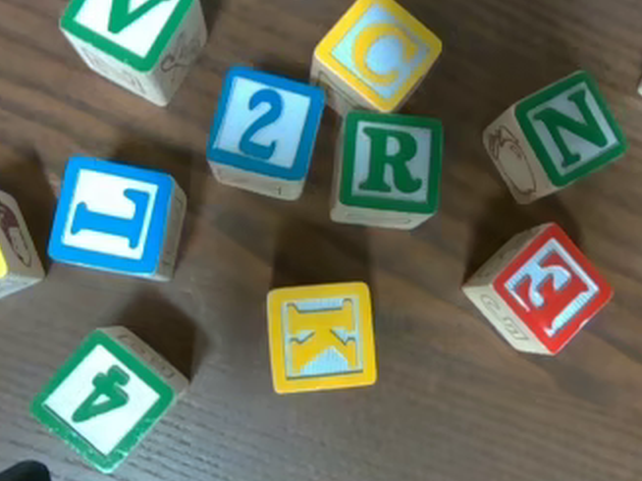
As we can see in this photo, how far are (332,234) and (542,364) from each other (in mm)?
86

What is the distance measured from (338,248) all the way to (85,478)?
111 mm

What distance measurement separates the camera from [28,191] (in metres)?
0.213

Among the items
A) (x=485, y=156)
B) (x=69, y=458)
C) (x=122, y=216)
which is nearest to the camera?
(x=122, y=216)

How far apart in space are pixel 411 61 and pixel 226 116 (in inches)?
2.29

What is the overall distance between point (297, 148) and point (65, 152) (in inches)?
3.20

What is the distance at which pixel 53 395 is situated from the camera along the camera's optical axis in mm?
177

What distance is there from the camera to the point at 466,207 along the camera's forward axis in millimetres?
223

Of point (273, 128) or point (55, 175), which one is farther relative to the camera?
point (55, 175)

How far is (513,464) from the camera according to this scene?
21.3 cm

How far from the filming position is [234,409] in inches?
8.24

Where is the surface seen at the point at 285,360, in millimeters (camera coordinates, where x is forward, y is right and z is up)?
(182, -10, -34)

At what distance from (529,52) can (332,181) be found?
90 mm

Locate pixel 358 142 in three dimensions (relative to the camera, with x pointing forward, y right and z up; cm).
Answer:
(19.2, 1.1, 2.9)

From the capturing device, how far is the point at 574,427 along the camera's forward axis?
0.216m

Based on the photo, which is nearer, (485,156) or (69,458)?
(69,458)

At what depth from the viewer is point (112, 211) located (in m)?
0.184

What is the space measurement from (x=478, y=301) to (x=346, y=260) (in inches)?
1.83

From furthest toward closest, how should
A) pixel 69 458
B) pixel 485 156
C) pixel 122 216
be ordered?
pixel 485 156, pixel 69 458, pixel 122 216

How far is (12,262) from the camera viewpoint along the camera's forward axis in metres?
0.184

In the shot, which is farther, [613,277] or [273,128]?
[613,277]

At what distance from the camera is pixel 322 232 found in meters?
0.218

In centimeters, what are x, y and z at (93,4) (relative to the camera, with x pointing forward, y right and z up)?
(19.1, -6.5, 6.8)
